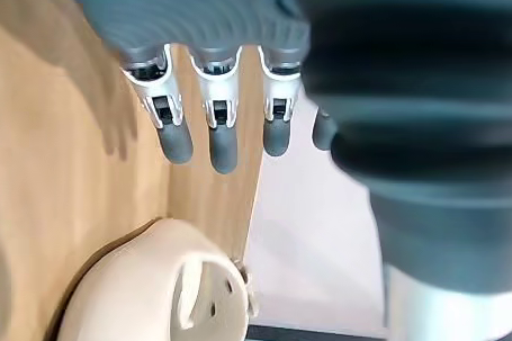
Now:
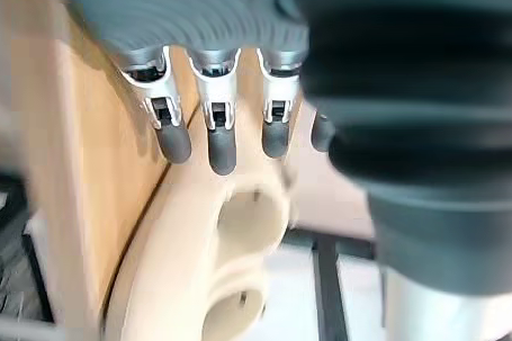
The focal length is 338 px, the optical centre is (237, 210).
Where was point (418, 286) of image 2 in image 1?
on the gripper
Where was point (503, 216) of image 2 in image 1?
on the gripper
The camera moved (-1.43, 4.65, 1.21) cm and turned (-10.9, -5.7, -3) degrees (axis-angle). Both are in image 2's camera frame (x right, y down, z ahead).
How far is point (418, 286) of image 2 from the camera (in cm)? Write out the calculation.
In image 1: it moves with the camera, so can't triangulate
Estimated depth ~ 6.7 cm
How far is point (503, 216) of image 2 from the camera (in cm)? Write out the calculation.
In image 1: it moves with the camera, so can't triangulate
Estimated depth ~ 5.1 cm
